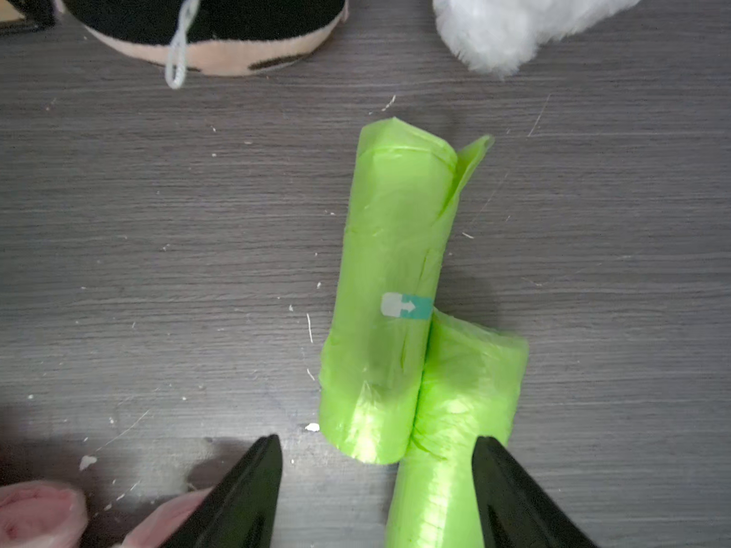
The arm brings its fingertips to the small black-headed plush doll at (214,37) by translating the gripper 7 cm left, 11 cm up and 8 cm forward.
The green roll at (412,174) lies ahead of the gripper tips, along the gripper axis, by 8 cm.
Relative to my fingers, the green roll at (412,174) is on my right.
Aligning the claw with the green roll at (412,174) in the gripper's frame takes 1 cm right and 7 cm up.
